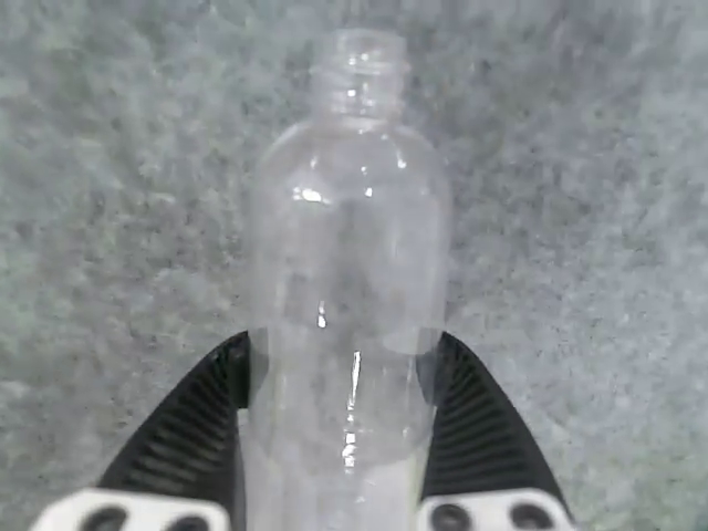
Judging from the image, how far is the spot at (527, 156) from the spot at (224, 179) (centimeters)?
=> Looks like 9.2 centimeters.
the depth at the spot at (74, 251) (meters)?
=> Its depth is about 0.142 meters.
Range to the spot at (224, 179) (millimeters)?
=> About 143 millimeters.
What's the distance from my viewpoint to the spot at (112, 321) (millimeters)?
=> 150 millimeters or so.
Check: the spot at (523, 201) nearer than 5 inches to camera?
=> No.
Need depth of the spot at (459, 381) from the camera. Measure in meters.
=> Roughly 0.112 meters.
